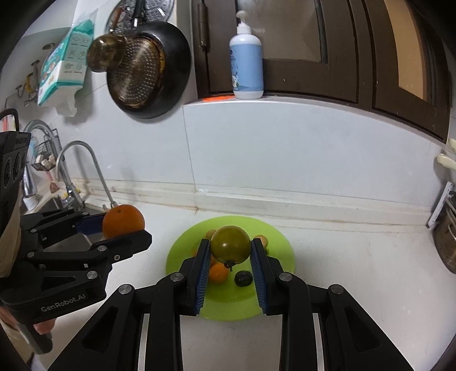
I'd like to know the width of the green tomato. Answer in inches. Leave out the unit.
1.0
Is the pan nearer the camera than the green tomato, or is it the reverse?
green tomato
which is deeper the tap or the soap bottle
tap
